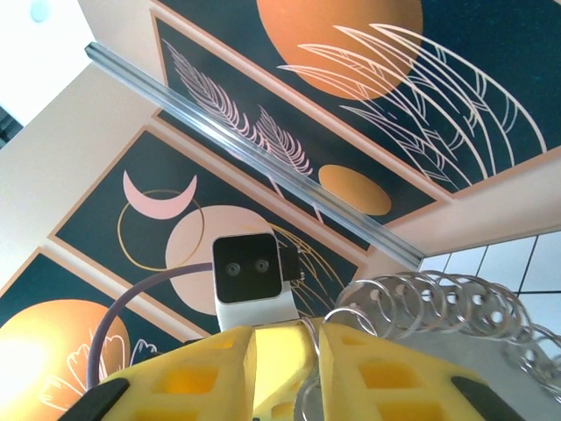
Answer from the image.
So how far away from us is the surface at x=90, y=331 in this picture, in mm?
696 mm

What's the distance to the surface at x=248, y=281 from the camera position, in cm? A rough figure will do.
20 cm

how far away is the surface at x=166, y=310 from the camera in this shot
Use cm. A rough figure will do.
73 cm

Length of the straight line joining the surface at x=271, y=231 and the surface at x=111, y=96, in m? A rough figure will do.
0.50 m

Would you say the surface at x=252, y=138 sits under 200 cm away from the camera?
yes

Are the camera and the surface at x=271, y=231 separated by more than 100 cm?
no

